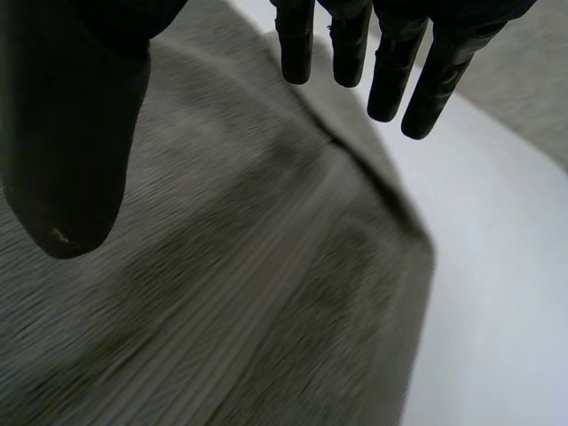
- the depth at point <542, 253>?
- ~0.335 meters
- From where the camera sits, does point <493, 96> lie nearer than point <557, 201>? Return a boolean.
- false
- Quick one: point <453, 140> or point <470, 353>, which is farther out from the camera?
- point <453, 140>
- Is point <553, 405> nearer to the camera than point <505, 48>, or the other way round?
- point <553, 405>
